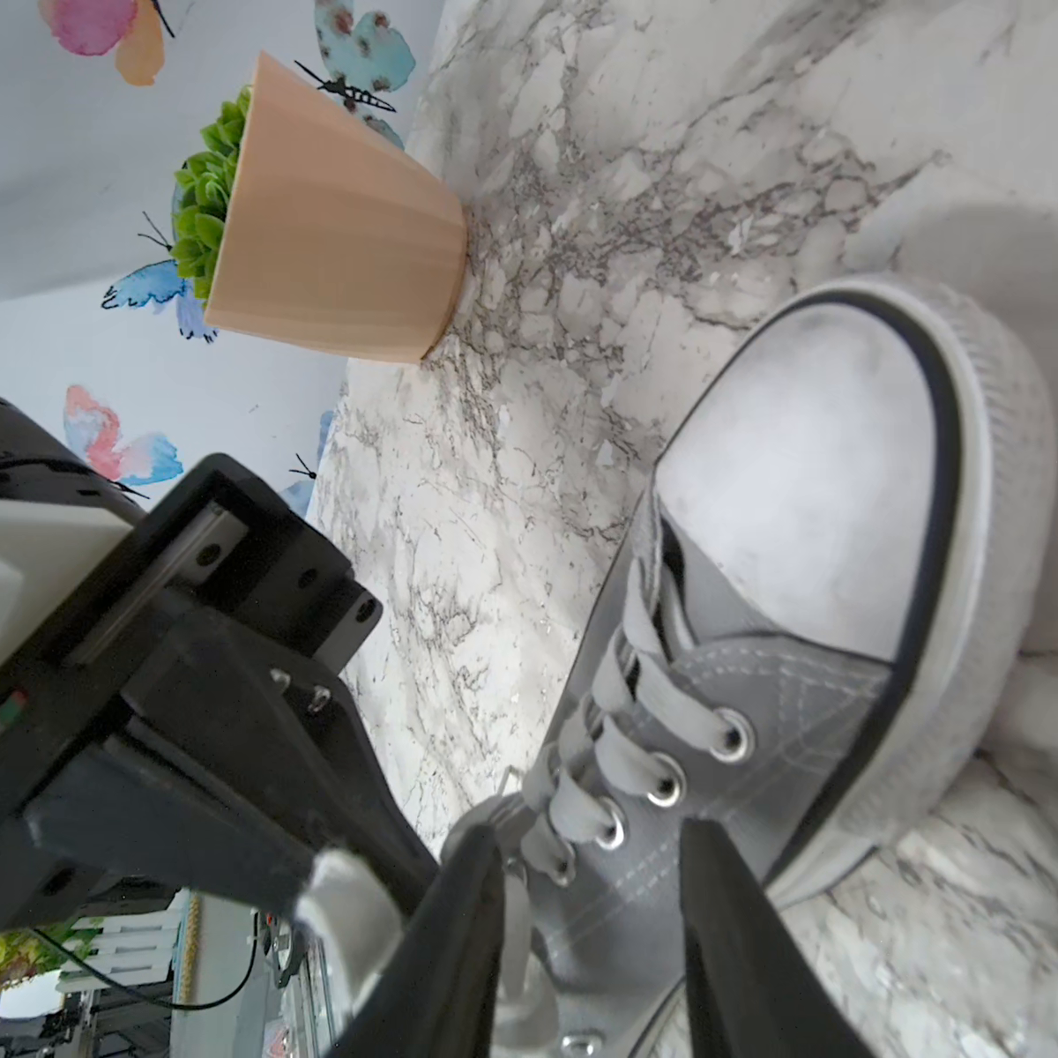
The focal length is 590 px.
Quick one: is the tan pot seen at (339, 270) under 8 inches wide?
yep
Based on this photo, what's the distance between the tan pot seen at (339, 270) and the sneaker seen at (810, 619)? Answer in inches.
12.2
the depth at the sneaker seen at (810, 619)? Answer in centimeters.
9.8
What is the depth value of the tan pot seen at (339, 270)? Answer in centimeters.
31.8
